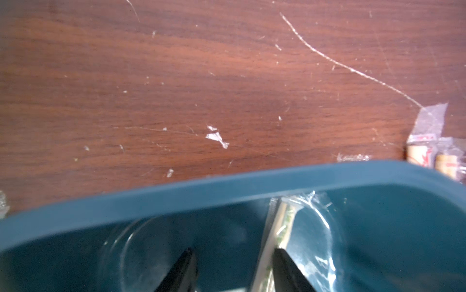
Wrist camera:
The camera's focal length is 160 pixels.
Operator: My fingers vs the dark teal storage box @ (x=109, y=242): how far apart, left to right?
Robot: Maybe 6.7 centimeters to the left.
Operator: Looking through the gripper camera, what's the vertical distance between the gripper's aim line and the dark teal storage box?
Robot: Target offset 1.0 centimeters up.
